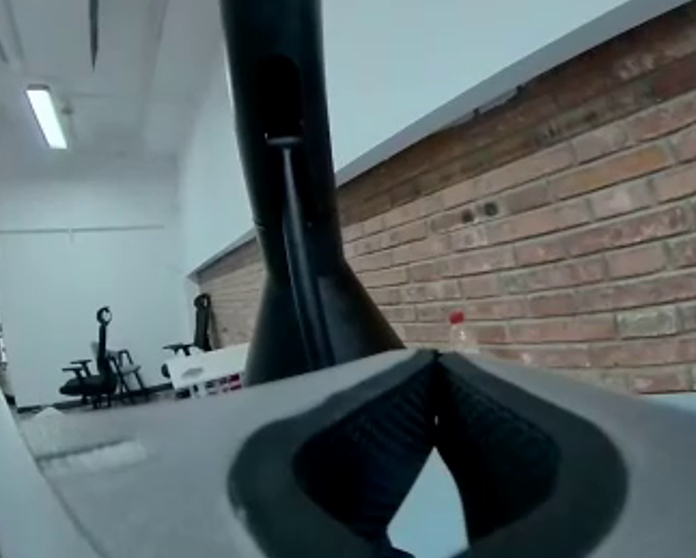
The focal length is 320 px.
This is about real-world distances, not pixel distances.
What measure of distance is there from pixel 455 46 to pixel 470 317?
64.4cm

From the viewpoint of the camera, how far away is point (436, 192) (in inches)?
31.58

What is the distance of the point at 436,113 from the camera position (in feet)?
2.004

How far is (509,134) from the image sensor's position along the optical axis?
58.9 cm

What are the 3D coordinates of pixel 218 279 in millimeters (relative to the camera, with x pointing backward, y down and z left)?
(-3016, 27, 1165)

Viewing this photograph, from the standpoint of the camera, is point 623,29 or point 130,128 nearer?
point 623,29

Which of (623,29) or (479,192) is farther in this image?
(479,192)

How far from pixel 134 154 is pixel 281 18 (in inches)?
167.88

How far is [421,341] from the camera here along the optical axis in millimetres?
977

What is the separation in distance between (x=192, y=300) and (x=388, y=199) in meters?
3.494

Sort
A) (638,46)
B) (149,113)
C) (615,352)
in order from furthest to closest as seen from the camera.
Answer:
(149,113) → (615,352) → (638,46)

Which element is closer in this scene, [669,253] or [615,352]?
[669,253]

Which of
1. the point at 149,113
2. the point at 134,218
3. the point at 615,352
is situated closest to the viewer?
the point at 615,352

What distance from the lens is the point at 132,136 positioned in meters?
3.169

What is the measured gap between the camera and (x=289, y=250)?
0.502ft

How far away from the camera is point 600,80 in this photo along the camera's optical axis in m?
0.399

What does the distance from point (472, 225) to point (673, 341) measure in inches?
19.49

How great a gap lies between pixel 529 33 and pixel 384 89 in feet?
1.298

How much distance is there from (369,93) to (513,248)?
541mm

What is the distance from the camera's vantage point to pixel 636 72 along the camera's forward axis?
1.114 feet

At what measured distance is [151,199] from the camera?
3542 mm

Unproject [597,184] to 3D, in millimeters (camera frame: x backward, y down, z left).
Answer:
(-465, -156, -455)

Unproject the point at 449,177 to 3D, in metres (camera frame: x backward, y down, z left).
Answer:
(-0.757, -0.249, -0.249)
